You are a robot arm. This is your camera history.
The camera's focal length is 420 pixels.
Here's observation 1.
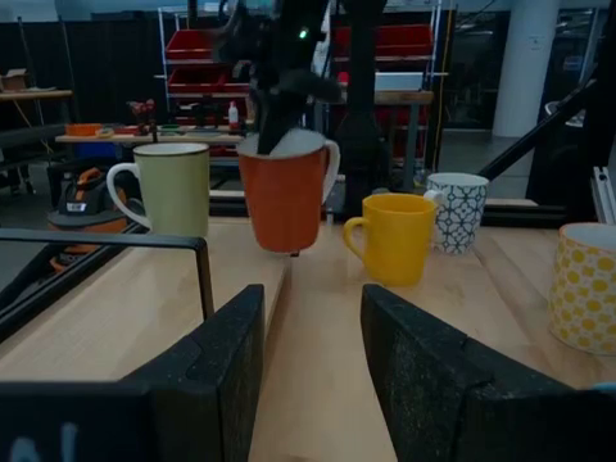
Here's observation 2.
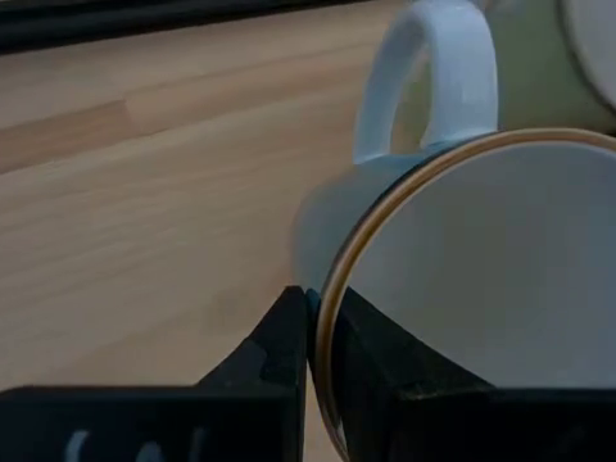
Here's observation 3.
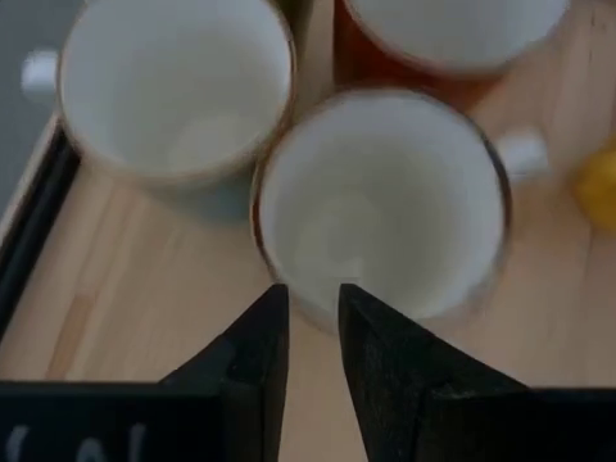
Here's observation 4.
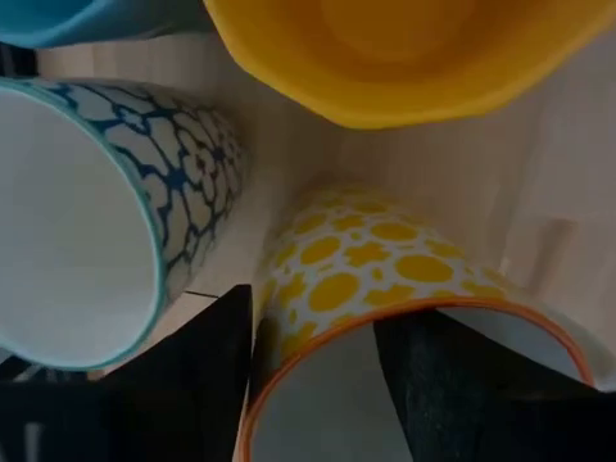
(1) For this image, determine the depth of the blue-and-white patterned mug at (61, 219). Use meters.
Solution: 0.101m.
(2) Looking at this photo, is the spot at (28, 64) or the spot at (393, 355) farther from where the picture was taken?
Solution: The spot at (28, 64).
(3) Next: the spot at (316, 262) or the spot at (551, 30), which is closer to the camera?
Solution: The spot at (551, 30).
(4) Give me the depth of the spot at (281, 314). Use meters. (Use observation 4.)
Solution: 0.098m.
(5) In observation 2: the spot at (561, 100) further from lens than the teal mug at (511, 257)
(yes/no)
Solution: Yes.
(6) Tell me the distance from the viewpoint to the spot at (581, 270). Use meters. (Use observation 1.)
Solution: 0.384m.
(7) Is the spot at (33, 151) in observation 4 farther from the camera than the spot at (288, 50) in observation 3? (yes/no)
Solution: No.
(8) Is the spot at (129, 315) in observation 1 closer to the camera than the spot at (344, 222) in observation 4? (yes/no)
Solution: No.
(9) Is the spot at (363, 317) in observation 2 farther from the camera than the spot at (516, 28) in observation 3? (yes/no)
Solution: No.
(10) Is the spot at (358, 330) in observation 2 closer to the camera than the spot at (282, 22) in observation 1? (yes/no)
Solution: Yes.
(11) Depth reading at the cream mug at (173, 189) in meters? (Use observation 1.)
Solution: 0.501m.
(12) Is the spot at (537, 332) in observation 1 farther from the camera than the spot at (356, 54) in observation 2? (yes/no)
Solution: Yes.
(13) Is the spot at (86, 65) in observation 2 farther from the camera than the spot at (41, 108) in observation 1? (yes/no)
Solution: No.
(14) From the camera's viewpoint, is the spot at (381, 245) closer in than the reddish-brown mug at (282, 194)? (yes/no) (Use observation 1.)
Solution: No.
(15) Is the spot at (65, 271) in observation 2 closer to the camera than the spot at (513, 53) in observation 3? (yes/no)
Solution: No.
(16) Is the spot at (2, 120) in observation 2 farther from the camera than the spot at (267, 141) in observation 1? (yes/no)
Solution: No.
